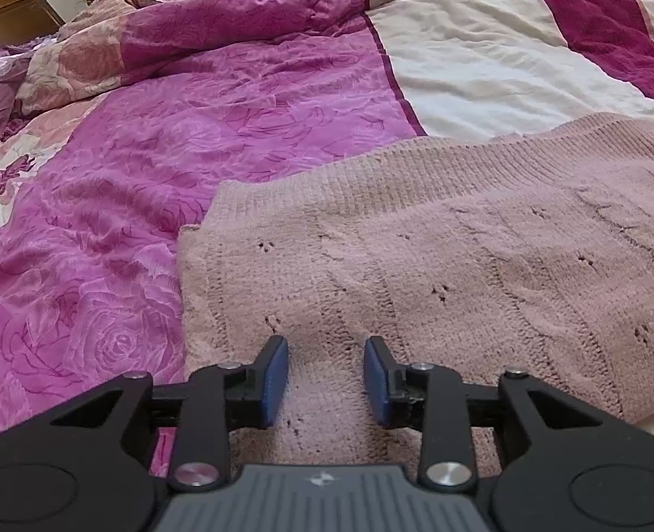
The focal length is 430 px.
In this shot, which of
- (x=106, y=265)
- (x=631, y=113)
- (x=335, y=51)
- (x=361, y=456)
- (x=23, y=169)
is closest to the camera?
(x=361, y=456)

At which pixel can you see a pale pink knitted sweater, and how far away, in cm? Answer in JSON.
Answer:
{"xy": [495, 260], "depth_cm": 18.7}

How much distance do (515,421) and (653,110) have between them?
42.4cm

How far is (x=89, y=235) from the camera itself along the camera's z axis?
0.951 feet

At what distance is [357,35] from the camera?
55.6cm

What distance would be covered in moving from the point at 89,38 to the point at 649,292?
745mm

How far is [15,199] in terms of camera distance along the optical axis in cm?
36.0

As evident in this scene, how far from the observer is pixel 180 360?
7.69 inches

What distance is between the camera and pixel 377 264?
0.195 m

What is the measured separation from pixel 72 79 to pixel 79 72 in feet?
0.058

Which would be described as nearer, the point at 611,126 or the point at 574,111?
the point at 611,126

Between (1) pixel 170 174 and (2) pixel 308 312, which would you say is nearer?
(2) pixel 308 312

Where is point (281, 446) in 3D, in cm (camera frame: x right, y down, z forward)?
(-1.6, 6.2, 13.8)

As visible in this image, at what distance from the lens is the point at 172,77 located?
1.781 ft

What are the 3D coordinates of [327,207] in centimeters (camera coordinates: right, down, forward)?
(0.0, -3.3, 24.0)

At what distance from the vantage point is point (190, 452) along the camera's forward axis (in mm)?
66

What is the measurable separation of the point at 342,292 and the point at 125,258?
0.154 m

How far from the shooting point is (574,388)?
138 mm
